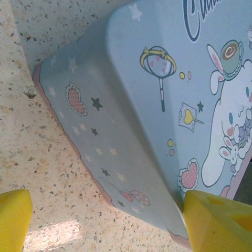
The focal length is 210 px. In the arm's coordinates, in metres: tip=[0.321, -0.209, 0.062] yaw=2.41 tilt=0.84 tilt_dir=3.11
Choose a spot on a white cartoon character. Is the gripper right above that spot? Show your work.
White cartoon character: pixel (229, 131)
Spot straight below the gripper: (54, 179)
Offset right in the picture: about 0.080 m
Offset up in the picture: about 0.032 m
Picture right, in the arm's axes = (cos(yaw), sin(yaw)) = (cos(2.41), sin(2.41)) = (-0.744, 0.668)
Picture up, in the arm's axes = (-sin(yaw), cos(yaw)) = (-0.668, -0.744)
Move = offset right * picture right + offset up * picture up = 0.080 * (-0.744, 0.668) + 0.032 * (-0.668, -0.744) = (-0.081, 0.030) m
Goal = tip + move = (0.321, -0.209) + (-0.081, 0.030) = (0.240, -0.179) m
Length of the move = sqrt((-0.081)^2 + 0.030^2) = 0.086 m
Lined up (within 0.02 m)? 0.086 >= 0.02, so no
